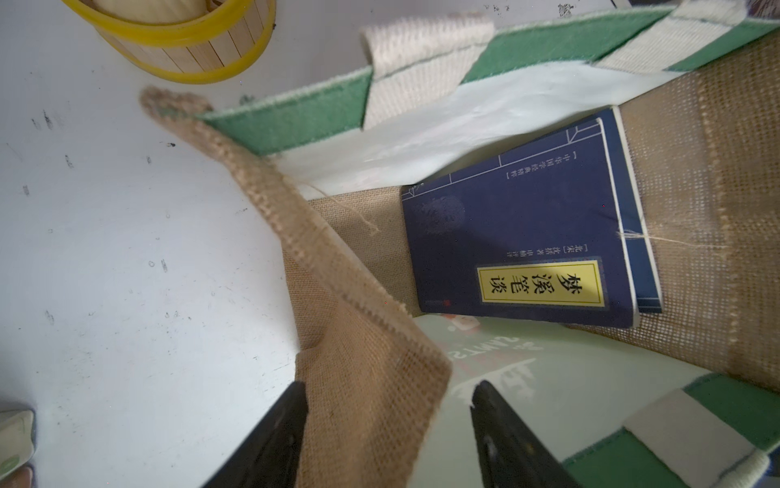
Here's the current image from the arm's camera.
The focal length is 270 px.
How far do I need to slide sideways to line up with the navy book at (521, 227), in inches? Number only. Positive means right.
4.1

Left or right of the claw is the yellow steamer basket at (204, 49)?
left

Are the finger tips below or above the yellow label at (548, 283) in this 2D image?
below

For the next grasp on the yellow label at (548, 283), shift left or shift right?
right

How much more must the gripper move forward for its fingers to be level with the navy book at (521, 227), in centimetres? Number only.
13.3

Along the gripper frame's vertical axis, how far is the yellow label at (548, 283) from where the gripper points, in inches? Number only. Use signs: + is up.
-1.3

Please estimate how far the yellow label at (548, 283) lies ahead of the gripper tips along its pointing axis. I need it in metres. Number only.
0.108

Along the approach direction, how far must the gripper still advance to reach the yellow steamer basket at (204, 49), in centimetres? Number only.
21.7

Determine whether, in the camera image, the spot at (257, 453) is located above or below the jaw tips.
below

